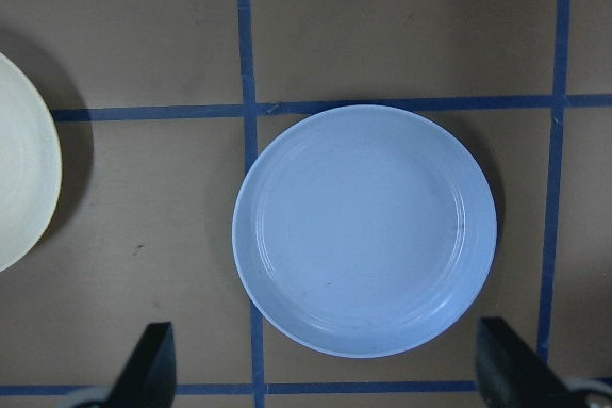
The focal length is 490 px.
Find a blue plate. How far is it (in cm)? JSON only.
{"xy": [364, 215], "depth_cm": 39.7}
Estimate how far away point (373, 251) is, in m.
0.402
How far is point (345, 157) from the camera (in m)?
0.389
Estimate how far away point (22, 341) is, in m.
0.425
